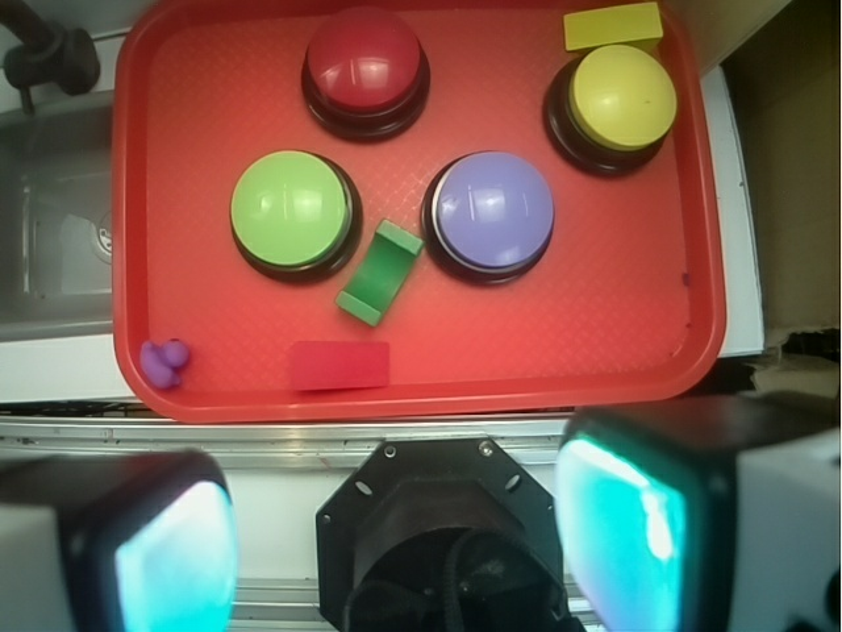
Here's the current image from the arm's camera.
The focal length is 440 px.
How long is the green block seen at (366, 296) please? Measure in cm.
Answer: 6 centimeters
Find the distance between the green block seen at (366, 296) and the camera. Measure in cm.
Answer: 27 centimeters
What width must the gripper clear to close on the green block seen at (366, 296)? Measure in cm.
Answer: 3 centimeters
